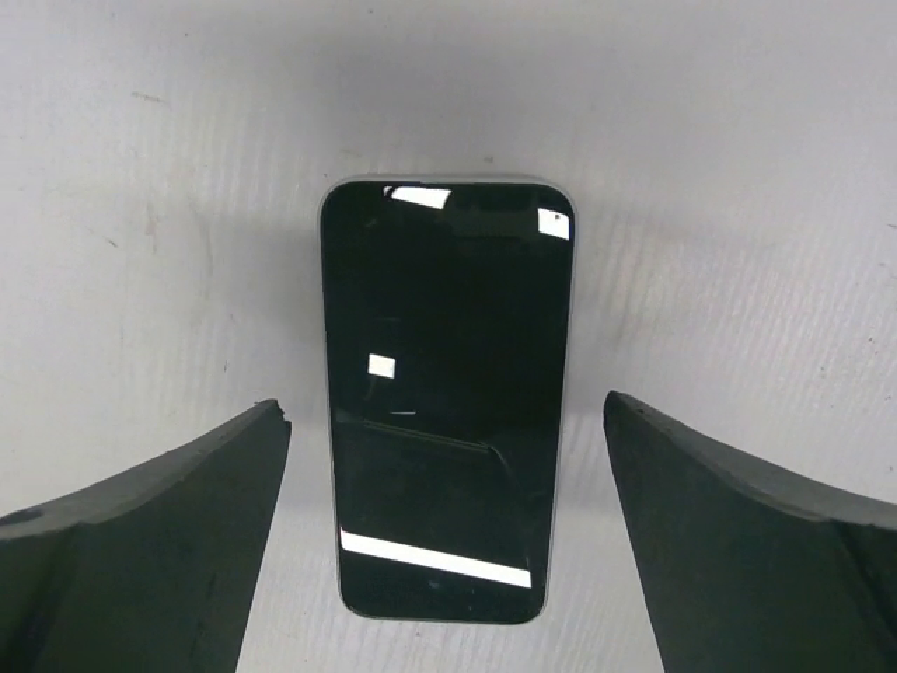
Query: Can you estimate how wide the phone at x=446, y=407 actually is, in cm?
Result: The phone at x=446, y=407: about 7.1 cm.
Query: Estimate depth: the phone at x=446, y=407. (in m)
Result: Around 0.167 m.
